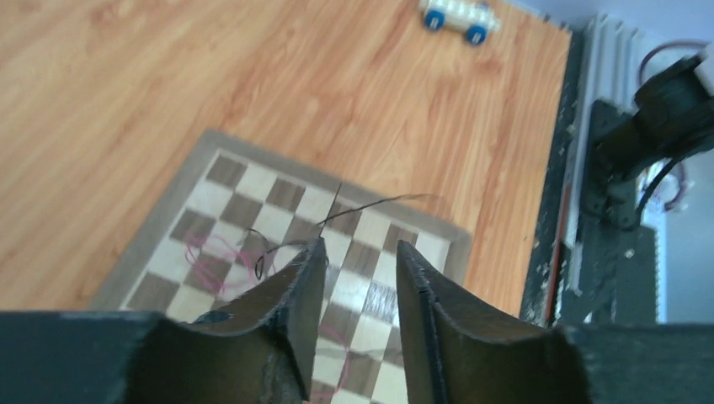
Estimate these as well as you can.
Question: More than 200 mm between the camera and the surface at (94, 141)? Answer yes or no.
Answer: Yes

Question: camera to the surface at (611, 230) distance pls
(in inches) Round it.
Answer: 17

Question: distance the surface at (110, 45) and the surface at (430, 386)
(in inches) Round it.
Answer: 19

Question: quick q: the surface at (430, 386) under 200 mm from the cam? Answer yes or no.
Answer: Yes

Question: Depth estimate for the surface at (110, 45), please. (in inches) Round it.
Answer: 16

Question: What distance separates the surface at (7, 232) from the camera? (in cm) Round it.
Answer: 30

